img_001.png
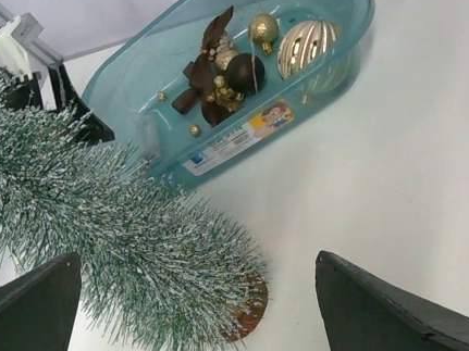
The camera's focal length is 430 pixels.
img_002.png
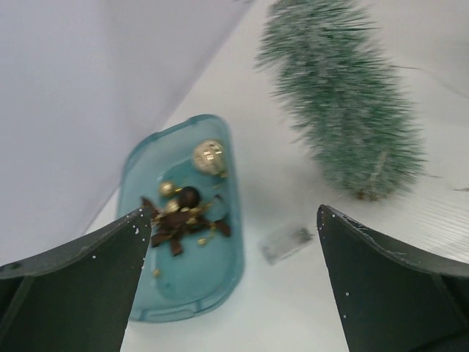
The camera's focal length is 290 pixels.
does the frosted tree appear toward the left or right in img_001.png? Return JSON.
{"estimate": "left"}
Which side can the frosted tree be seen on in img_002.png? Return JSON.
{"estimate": "right"}
